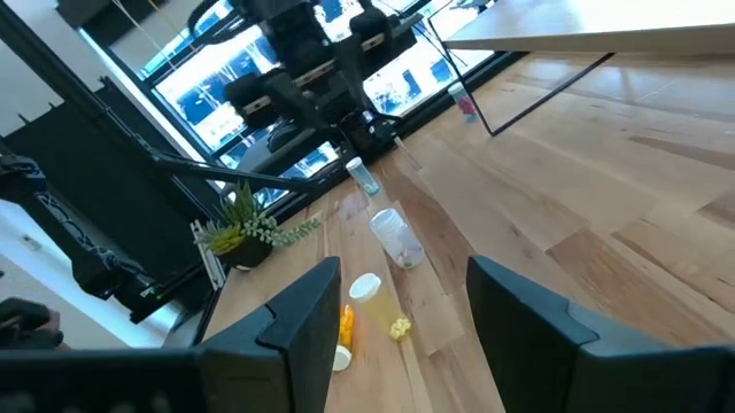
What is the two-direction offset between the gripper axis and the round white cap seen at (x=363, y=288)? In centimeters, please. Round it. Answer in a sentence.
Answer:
You'd go 2cm to the left and 11cm down.
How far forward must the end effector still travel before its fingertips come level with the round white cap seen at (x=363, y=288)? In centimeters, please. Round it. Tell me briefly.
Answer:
Roughly 16cm ahead of the tips.
